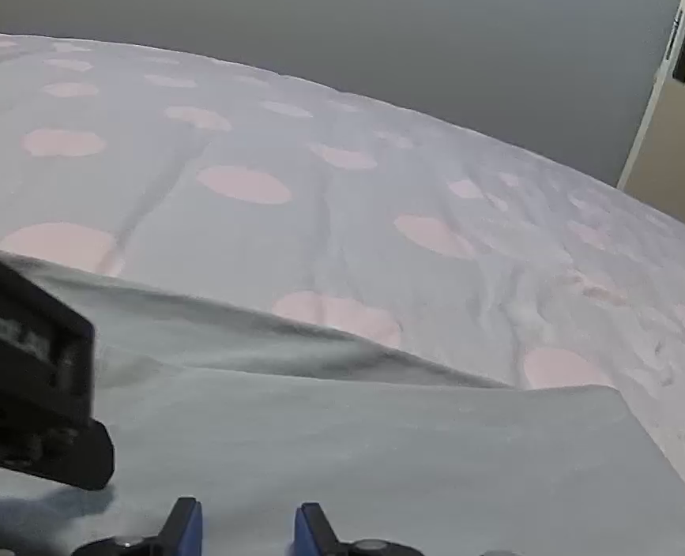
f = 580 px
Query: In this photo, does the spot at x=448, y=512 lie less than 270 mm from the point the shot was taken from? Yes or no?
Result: yes
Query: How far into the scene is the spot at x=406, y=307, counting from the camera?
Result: 335 mm
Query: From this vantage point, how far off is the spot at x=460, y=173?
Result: 685 mm
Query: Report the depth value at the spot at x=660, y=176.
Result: 1715 mm
